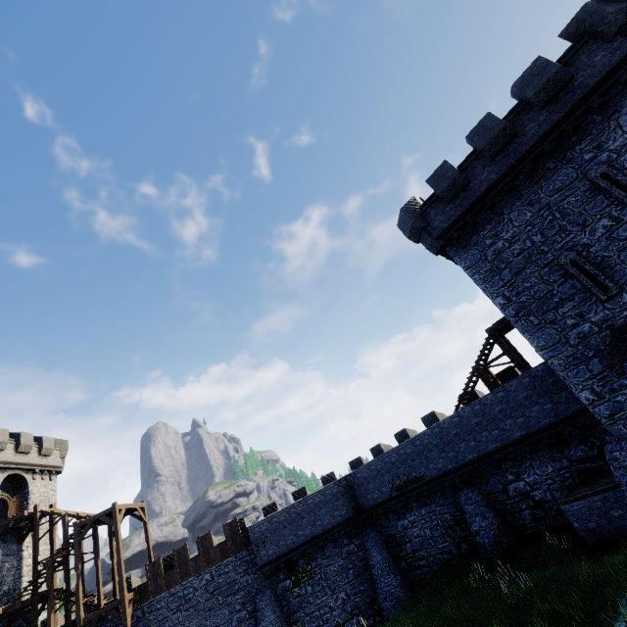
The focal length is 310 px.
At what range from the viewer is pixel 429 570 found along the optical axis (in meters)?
19.8

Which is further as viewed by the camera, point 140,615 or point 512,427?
point 140,615

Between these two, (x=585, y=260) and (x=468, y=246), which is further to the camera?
(x=468, y=246)

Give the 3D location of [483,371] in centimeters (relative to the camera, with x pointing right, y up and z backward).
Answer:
(1029, -353, -1898)

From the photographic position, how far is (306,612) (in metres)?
21.0

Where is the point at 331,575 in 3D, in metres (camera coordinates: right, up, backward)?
(1.26, -18.23, -21.81)

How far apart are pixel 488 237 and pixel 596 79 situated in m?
6.82

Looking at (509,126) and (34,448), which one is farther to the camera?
(34,448)

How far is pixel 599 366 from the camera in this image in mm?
12219

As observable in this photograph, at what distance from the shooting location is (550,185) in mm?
13711

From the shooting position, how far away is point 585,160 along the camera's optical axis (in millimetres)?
12922

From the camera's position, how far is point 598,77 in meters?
12.4

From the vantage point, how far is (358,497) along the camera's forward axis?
76.4 ft

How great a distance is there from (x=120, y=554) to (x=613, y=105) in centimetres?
3764

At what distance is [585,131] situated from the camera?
42.2 ft

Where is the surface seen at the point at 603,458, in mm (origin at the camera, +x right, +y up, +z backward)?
(13471, -6747, -14539)

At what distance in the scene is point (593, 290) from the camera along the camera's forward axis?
12391mm

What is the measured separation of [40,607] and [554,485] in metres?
38.3

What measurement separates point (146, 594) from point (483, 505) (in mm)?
23677

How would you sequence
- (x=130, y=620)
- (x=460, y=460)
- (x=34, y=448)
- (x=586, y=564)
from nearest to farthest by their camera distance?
(x=586, y=564) → (x=460, y=460) → (x=130, y=620) → (x=34, y=448)

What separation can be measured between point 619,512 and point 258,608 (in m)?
21.4

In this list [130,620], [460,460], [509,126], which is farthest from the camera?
[130,620]

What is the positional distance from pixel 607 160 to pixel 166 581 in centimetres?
3514
